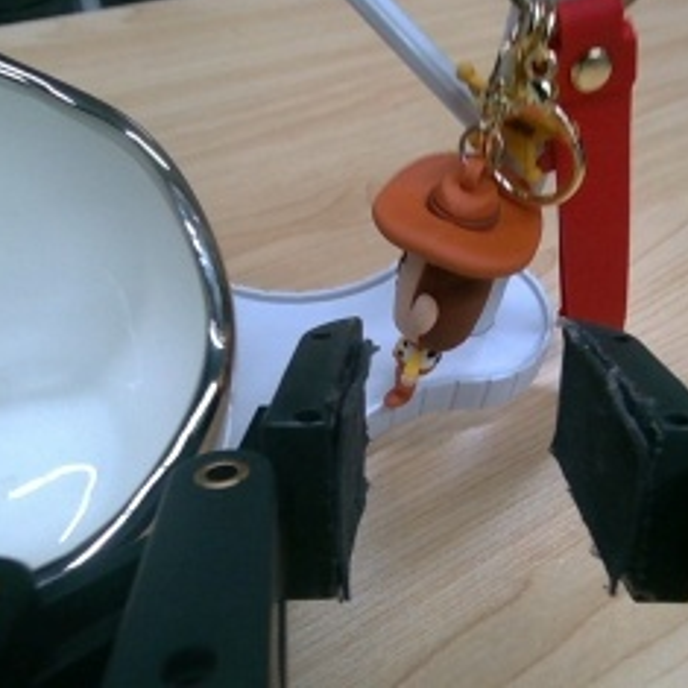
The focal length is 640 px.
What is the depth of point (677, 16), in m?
0.378
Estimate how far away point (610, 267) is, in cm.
16.6
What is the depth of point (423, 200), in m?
0.138
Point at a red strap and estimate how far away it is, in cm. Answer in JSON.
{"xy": [592, 162], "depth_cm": 13.9}
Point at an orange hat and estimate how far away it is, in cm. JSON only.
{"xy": [455, 256], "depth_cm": 12.8}
